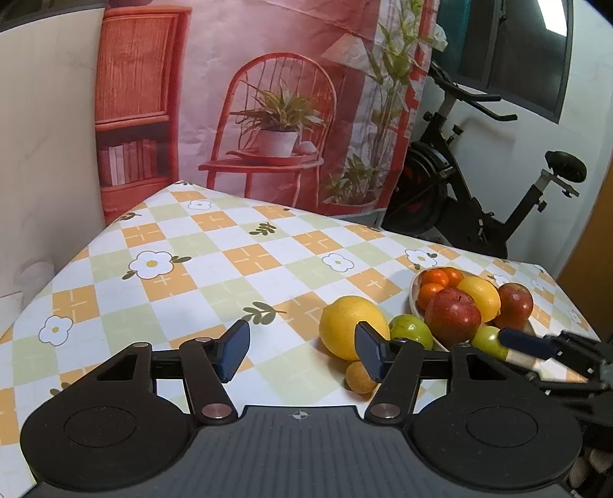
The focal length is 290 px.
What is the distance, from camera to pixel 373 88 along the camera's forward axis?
36.30 inches

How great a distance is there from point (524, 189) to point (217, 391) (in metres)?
1.580

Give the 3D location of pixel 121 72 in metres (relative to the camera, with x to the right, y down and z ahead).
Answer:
(-0.403, -0.417, 0.444)

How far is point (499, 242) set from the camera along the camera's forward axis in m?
1.056

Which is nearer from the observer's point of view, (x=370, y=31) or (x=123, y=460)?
(x=123, y=460)

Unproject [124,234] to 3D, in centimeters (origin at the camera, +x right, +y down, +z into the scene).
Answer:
(-24.6, -3.4, 34.5)

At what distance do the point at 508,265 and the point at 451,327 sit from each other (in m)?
0.400

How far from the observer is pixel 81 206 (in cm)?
75.4

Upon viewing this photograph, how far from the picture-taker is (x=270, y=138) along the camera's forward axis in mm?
808

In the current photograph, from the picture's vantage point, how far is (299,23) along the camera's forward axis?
61.7 cm

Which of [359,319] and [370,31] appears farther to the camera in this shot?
[370,31]

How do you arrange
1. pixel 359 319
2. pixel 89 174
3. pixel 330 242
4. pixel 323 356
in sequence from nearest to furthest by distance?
pixel 359 319
pixel 323 356
pixel 330 242
pixel 89 174

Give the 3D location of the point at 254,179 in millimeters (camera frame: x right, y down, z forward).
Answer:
(-146, -246, 861)

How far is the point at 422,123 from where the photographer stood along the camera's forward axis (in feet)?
4.101

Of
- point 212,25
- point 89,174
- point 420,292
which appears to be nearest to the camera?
point 420,292

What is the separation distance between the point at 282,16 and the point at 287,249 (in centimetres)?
68.5

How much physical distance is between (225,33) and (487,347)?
0.810 metres

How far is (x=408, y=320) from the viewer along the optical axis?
24.7cm

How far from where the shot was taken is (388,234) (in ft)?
1.625

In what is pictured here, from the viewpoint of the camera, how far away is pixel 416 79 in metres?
1.004

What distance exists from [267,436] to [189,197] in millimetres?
489

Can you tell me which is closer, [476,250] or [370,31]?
[370,31]

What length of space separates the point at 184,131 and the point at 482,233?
120.5cm
